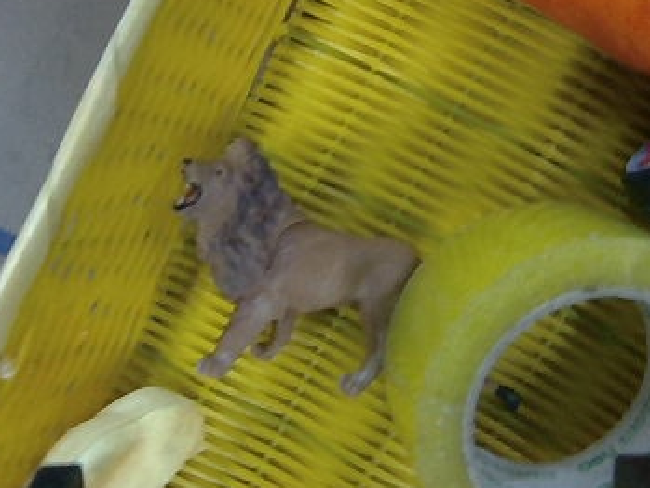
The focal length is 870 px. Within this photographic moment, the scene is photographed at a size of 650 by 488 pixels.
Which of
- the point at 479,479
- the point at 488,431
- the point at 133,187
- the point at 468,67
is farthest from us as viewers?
the point at 488,431

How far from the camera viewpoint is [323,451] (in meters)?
0.330

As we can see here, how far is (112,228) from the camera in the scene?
28.3cm

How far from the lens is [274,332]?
0.308 meters

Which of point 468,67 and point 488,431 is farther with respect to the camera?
point 488,431

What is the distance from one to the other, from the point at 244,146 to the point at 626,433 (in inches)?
6.50

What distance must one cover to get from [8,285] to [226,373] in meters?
0.077

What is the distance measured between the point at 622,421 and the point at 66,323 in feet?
0.644

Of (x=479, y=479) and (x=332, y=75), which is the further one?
(x=332, y=75)

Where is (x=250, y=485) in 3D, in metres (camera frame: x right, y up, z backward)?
(-0.028, -0.090, -0.333)

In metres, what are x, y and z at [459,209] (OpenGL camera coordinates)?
(0.048, 0.013, -0.314)

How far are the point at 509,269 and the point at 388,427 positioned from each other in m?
0.101

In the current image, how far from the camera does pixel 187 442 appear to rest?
306mm

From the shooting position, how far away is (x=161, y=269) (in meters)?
0.317

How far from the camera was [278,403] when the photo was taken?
32.8 centimetres

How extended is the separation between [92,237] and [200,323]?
0.061m

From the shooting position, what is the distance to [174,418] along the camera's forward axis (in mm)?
302

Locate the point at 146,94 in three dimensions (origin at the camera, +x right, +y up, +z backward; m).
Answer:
(-0.056, 0.047, -0.266)

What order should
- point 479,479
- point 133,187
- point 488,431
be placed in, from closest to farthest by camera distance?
point 479,479
point 133,187
point 488,431

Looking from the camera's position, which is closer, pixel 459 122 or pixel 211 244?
pixel 211 244

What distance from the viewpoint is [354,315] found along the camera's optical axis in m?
0.321

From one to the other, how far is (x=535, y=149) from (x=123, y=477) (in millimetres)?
181

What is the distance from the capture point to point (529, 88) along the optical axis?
1.004 ft
